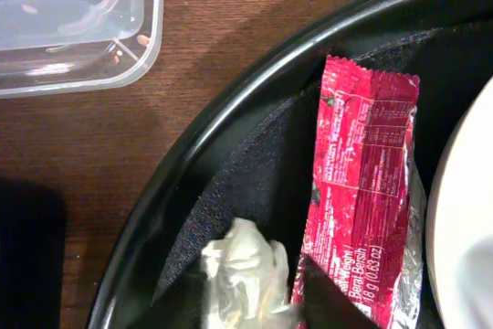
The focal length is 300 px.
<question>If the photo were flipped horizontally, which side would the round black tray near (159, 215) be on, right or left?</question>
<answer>Right.</answer>
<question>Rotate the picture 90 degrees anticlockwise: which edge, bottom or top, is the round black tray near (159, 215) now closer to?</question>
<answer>Bottom.</answer>
